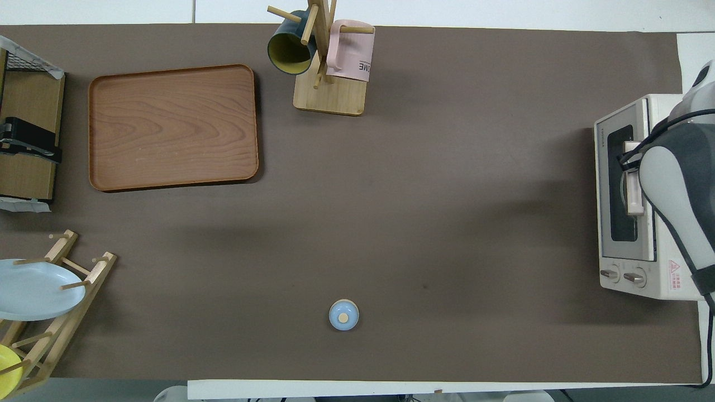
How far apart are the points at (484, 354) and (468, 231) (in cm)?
26.6
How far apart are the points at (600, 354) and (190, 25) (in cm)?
117.9
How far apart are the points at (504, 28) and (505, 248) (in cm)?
51.1
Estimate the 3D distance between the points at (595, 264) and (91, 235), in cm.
111.3
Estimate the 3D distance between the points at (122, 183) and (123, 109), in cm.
17.2
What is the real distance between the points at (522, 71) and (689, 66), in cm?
39.0
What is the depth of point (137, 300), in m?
0.82
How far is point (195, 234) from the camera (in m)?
0.84
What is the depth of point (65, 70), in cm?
87.5
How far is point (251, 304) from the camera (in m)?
0.84
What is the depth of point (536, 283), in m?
0.84
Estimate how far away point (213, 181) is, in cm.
84.8
